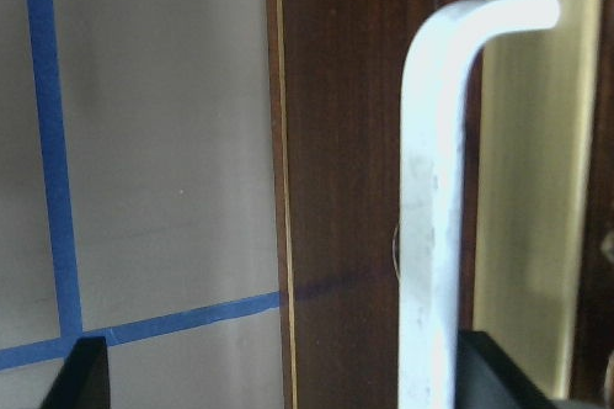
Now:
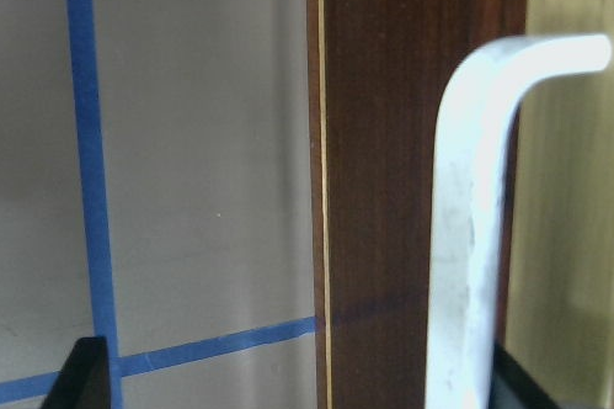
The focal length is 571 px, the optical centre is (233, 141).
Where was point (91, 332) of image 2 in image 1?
[55, 306]
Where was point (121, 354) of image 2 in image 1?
[85, 328]
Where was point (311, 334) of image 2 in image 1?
[276, 308]
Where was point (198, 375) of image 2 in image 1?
[163, 349]
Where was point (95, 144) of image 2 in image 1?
[56, 122]
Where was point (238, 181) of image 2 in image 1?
[199, 159]
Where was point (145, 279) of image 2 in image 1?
[108, 254]
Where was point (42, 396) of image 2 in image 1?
[7, 370]
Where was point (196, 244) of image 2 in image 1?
[158, 221]
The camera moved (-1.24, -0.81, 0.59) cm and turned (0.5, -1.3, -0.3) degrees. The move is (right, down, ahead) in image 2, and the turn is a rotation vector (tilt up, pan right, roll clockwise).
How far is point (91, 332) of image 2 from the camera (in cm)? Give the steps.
Match in image 1: (55, 306)
Lens distortion: small
Without the rotation = (55, 306) rotated by (-0.5, 1.3, 0.3) degrees = (68, 309)
Disparity in x = 68 − 91 = -23 px
Pixels from centre = 68 − 233 = -165 px
Depth = (focal length × move right − pixels from centre × move ahead) ÷ disparity = (571 × (-1.24) − (-165) × 0.59) ÷ (-23) = (-708.04 − (-97.35)) ÷ (-23) = -610.69 ÷ (-23) = 26.6 cm
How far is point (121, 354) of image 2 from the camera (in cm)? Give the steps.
Match in image 1: (85, 328)
Lens distortion: small
Without the rotation = (85, 328) rotated by (-0.5, 1.3, 0.3) degrees = (97, 332)
Disparity in x = 97 − 121 = -24 px
Pixels from centre = 97 − 233 = -136 px
Depth = (focal length × move right − pixels from centre × move ahead) ÷ disparity = (571 × (-1.24) − (-136) × 0.59) ÷ (-24) = (-708.04 − (-80.24)) ÷ (-24) = -627.8 ÷ (-24) = 26.2 cm
